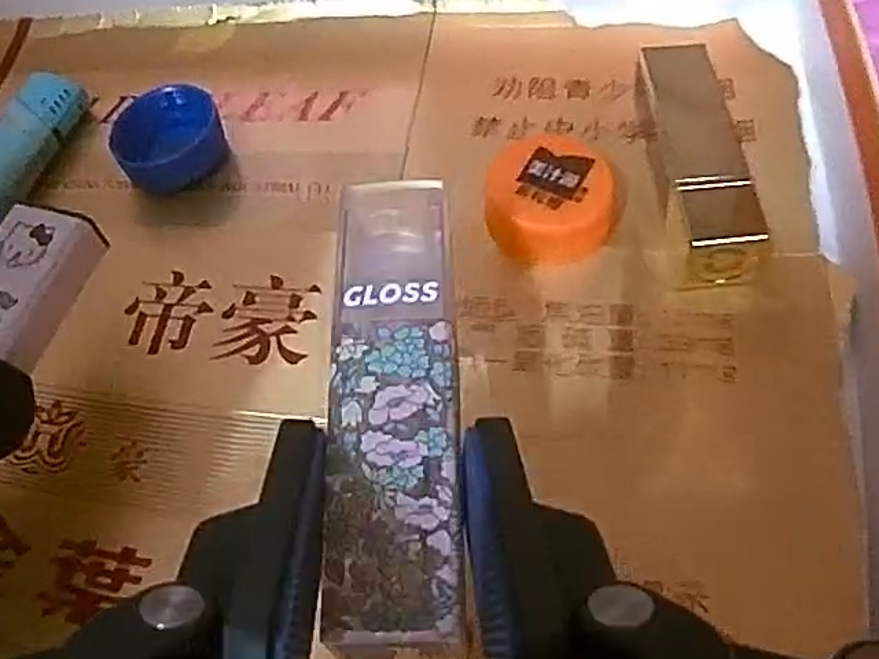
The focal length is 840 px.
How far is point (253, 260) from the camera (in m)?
0.200
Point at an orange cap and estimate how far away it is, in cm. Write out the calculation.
Position in the image: (548, 188)
Endpoints: (485, 200), (620, 200)
Apparent size = 620 - 485 = 135 px
Physical size ≈ 3.0 cm
Distance from the camera = focal length × physical size / apparent size = 840 × 3.0 / 135 = 18.7 cm
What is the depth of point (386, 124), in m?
0.221
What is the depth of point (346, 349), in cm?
13.0
